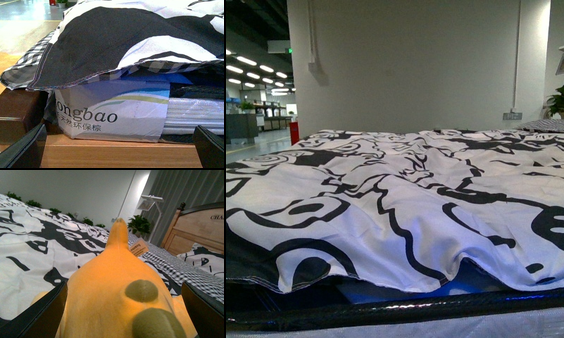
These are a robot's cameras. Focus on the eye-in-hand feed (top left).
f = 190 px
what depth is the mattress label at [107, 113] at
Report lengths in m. Maybe 0.189 m.
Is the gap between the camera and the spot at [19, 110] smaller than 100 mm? no
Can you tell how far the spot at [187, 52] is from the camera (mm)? I'd say 176 mm.
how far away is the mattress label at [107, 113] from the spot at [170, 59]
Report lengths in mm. Looks like 80 mm.
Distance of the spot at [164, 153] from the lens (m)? It's 0.213 m away.
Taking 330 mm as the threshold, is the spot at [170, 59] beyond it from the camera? no
